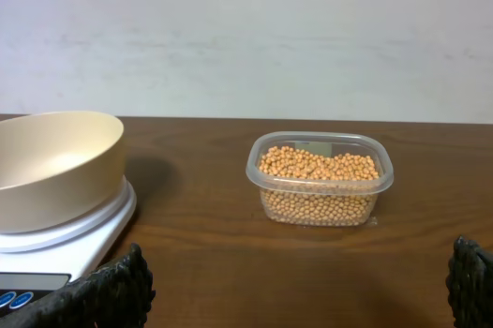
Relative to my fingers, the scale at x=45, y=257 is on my left.
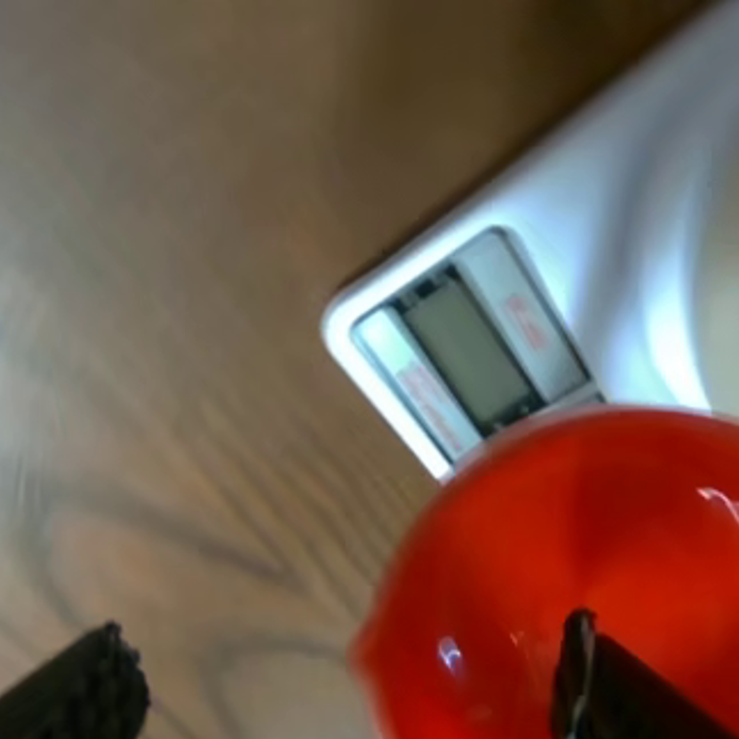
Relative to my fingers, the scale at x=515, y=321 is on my right.
